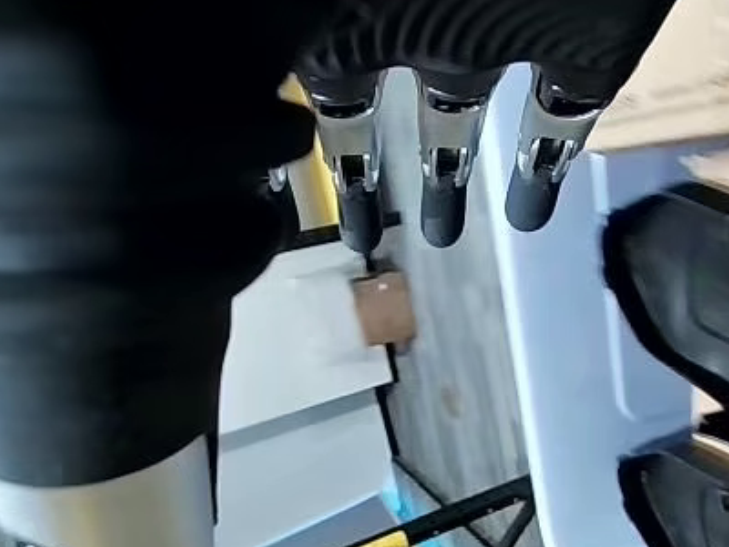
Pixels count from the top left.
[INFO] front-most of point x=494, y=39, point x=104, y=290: point x=104, y=290
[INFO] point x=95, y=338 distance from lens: 0.06 metres
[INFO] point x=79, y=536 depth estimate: 0.07 metres
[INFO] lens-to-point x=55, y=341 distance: 0.06 metres
